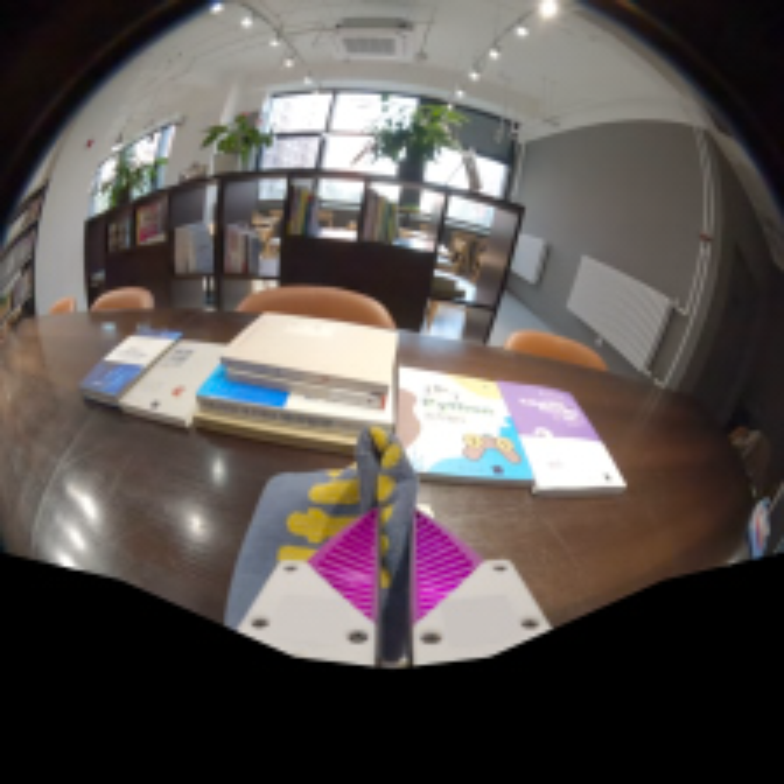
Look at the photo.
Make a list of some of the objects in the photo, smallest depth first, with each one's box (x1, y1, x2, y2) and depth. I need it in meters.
1. blue white book: [196, 364, 396, 434], 0.334 m
2. thick beige book: [192, 410, 357, 455], 0.346 m
3. white book: [119, 340, 224, 427], 0.371 m
4. thick beige book: [220, 312, 399, 396], 0.386 m
5. purple white book: [497, 382, 626, 497], 0.405 m
6. blue yellow book: [396, 368, 532, 486], 0.418 m
7. orange chair: [238, 287, 396, 329], 0.741 m
8. orange chair: [504, 329, 609, 371], 0.777 m
9. dark wooden bookshelf: [84, 168, 525, 343], 1.344 m
10. white radiator: [567, 256, 672, 374], 2.019 m

